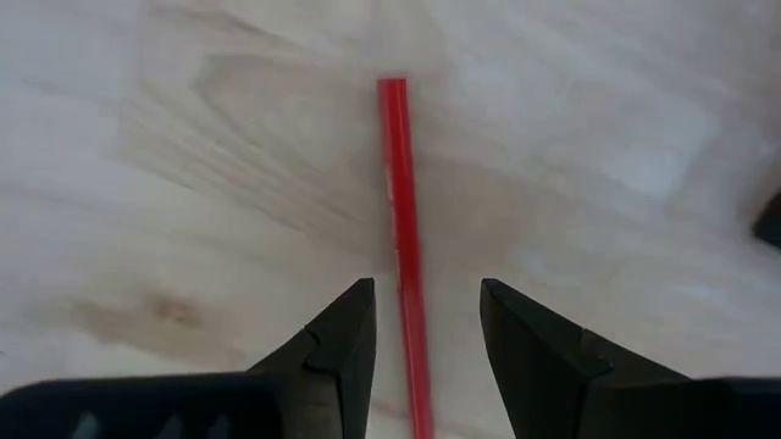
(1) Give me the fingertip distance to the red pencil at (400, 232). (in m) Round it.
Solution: 0.02 meters.
